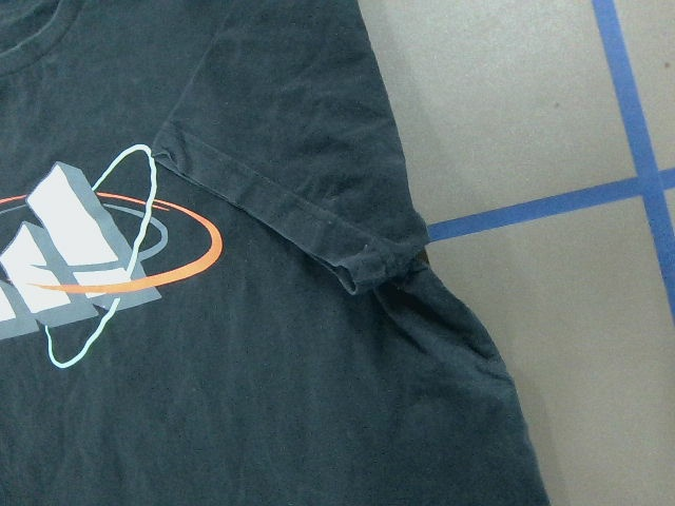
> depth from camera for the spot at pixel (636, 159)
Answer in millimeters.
The spot at pixel (636, 159) sits about 251 millimeters away.
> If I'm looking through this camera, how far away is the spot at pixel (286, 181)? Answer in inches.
I'd say 11.2 inches.
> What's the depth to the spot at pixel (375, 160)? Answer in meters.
Around 0.258 meters.
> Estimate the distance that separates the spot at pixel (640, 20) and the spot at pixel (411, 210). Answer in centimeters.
Looks like 15.6 centimeters.
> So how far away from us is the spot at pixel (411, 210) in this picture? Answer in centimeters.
About 24.8 centimeters from the camera.
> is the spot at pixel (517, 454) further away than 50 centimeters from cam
no
